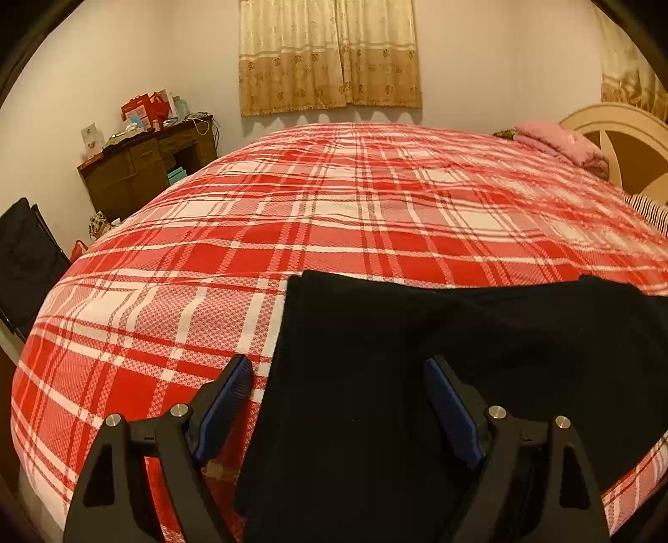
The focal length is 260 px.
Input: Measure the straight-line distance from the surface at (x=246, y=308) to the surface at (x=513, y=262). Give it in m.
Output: 0.205 m
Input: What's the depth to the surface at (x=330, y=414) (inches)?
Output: 3.7 in
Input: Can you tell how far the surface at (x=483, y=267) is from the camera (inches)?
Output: 6.9 in
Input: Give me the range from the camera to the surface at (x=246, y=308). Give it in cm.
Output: 13.3 cm
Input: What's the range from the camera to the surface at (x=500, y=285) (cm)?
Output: 15.8 cm
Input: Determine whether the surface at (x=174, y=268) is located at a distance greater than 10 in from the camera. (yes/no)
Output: No
